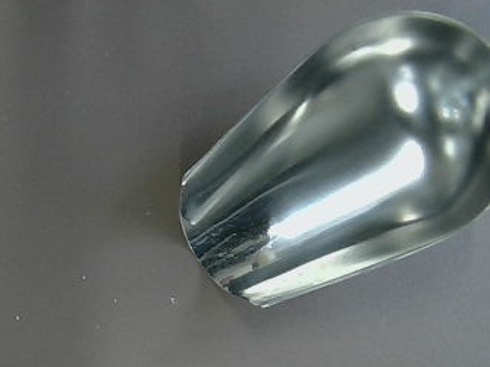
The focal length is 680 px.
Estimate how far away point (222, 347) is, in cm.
32.4
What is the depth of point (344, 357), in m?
0.322
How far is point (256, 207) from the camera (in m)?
0.300
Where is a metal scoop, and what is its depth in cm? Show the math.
Location: (354, 157)
Endpoints: (367, 22), (463, 226)
Size in pixels = √((463 − 367)² + (226 − 22)²) = 225 px
Actual size ≈ 9.6 cm
Distance from the camera = focal length × actual size / size in pixels = 680 × 9.6 / 225 = 29.0 cm
